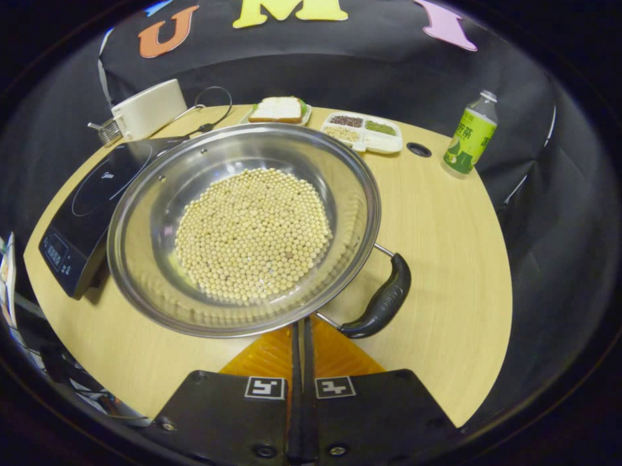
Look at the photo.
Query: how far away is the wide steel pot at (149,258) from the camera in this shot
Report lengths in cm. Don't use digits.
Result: seventeen centimetres
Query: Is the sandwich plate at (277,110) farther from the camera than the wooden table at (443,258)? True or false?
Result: true
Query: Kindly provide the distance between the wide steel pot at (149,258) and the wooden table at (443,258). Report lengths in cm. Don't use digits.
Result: thirty-four centimetres
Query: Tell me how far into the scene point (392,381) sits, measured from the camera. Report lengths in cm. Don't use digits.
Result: six centimetres
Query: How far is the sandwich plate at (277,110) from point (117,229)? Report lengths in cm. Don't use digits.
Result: forty centimetres
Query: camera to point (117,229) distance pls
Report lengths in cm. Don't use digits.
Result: fifteen centimetres
